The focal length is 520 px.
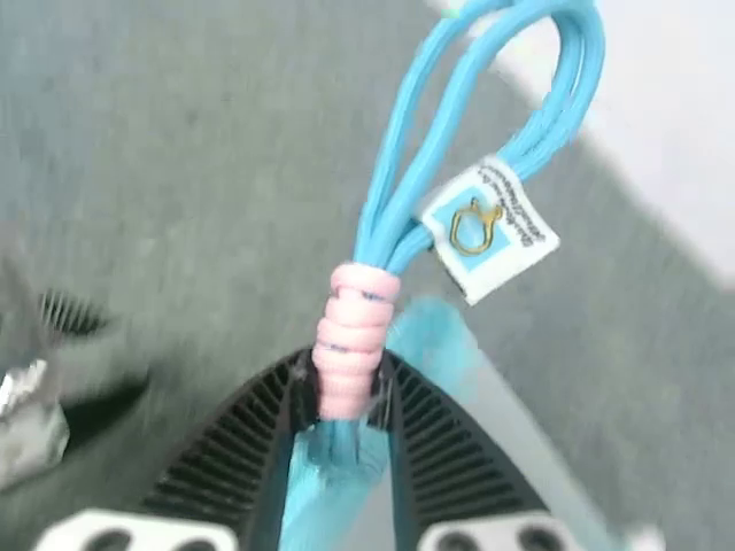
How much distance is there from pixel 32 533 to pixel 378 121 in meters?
0.32

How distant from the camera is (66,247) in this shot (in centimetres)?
29.8

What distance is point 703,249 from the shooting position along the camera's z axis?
416 millimetres

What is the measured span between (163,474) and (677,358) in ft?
1.23

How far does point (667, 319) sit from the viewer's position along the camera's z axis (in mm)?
379

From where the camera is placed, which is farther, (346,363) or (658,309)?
(658,309)

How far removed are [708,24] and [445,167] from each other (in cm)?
18.5

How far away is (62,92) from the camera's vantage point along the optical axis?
1.108ft

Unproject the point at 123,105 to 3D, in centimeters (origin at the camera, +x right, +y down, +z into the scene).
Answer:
(-16.9, -11.3, 34.4)

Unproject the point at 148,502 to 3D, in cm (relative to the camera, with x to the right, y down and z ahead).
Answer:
(-3.5, 3.5, 8.0)

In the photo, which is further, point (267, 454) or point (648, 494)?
point (648, 494)

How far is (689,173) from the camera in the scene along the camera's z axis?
38.8cm

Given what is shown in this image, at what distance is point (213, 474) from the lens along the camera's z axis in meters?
0.09

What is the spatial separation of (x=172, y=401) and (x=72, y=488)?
0.06 metres

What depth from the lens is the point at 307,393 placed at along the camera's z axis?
0.382 feet

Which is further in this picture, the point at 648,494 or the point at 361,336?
the point at 648,494

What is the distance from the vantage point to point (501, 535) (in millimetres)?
75
